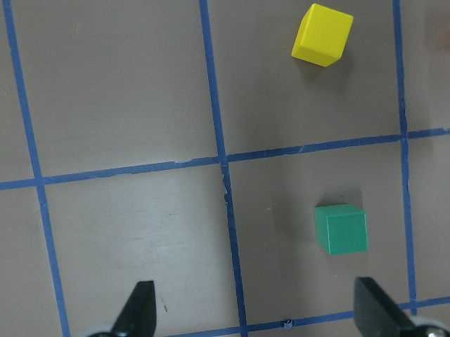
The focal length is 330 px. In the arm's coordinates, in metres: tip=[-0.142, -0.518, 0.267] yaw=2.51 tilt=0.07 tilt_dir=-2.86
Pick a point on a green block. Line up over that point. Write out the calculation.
Green block: pixel (341, 225)
Where the gripper would land: (229, 200)
Error right in the image ≈ 0.134 m
Error up in the image ≈ -0.025 m
Image right, in the arm's axes = (cos(yaw), sin(yaw)) = (cos(2.51), sin(2.51)) = (-0.807, 0.590)
Image up, in the arm's axes = (-sin(yaw), cos(yaw)) = (-0.590, -0.807)
Move = error right * image right + error up * image up = 0.134 * (-0.807, 0.590) + (-0.025) * (-0.590, -0.807) = (-0.093, 0.099) m
Target = tip + move = (-0.142, -0.518) + (-0.093, 0.099) = (-0.235, -0.419) m
Distance to move = sqrt((-0.093)^2 + 0.099^2) = 0.136 m
Lined up already (within 0.02 m)? 0.136 >= 0.02, so no
